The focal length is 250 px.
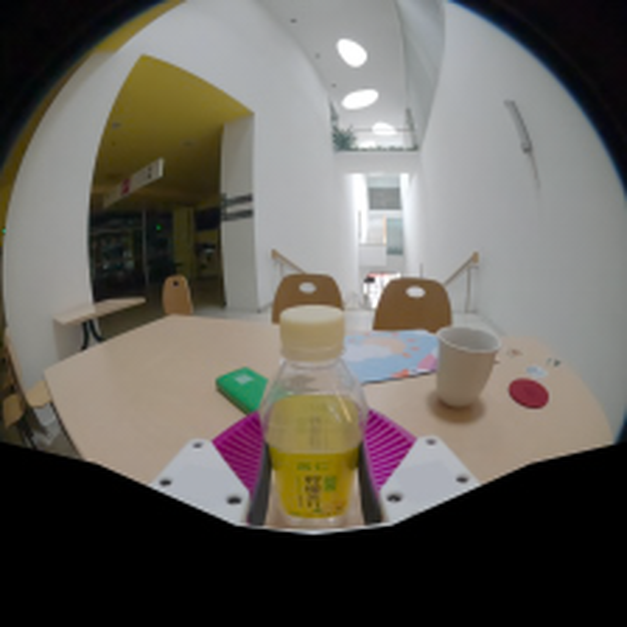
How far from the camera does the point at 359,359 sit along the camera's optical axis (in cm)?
44.1

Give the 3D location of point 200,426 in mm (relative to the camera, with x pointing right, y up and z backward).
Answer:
(-144, -144, -262)

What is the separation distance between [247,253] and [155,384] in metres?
3.041

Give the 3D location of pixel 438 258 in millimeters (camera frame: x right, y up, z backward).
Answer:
(2821, 1221, -4976)

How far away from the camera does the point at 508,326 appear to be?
2.436 meters

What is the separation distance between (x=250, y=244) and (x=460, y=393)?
3.213 meters

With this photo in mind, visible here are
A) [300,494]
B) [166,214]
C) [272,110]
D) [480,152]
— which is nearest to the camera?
[300,494]

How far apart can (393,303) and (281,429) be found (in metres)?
0.968

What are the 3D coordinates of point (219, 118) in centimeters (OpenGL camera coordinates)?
(-140.6, 289.5, -256.2)

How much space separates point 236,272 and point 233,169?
1.521m

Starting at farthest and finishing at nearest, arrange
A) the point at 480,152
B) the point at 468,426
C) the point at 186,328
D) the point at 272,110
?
the point at 272,110
the point at 480,152
the point at 186,328
the point at 468,426

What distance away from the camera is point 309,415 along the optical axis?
0.332 ft

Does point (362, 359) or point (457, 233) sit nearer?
point (362, 359)

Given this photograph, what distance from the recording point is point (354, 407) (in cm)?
10.6

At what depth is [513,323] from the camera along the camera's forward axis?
7.497ft

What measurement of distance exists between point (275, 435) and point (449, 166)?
517.5 centimetres

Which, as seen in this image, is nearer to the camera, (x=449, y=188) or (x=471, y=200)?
(x=471, y=200)

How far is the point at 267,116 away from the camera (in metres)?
2.798

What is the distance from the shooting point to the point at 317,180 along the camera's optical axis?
14.618ft

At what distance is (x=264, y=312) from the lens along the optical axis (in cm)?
338.2

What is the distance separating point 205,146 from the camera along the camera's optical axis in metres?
3.381

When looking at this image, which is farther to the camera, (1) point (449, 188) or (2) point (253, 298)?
(1) point (449, 188)

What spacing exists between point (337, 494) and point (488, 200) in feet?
12.504
